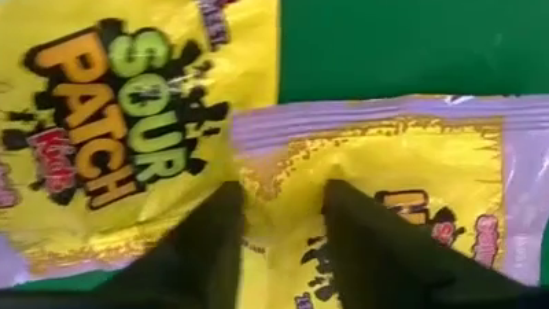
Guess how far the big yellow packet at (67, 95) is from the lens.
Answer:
7.7 cm
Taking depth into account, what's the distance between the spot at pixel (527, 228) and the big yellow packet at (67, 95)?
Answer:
11.3 cm
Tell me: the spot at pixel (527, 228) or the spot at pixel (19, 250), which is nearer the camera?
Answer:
the spot at pixel (19, 250)
